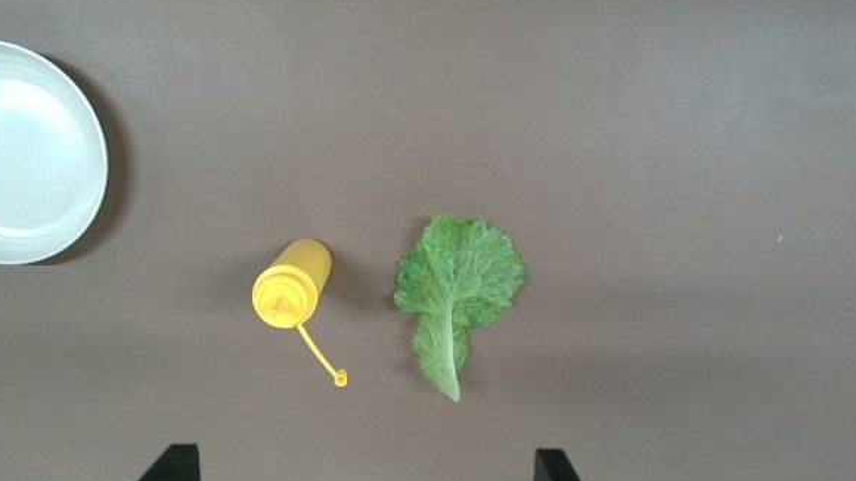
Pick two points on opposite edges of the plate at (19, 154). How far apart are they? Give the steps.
Real size ≈ 19.3 cm
Edge pixels: (20, 47), (20, 263)
Apparent size = 263 - 47 = 216 px
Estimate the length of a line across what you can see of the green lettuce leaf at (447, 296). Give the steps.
Real size ≈ 13.9 cm
Edge pixels: (416, 352), (488, 226)
Apparent size = √((488 - 416)² + (352 - 226)²) = 145 px
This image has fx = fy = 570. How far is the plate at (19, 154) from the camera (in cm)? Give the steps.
Depth = focal length × real size / apparent size = 570 × 19.3 / 216 = 50.9 cm
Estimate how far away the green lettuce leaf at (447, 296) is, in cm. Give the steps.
Depth = focal length × real size / apparent size = 570 × 13.9 / 145 = 54.6 cm
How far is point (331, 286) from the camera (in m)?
0.56
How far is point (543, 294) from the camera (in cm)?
56.4
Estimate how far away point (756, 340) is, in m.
0.58
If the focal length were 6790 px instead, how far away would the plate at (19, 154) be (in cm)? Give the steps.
Depth = focal length × real size / apparent size = 6790 × 19.3 / 216 = 606.7 cm
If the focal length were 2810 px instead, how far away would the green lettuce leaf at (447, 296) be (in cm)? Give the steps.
Depth = focal length × real size / apparent size = 2810 × 13.9 / 145 = 269.4 cm
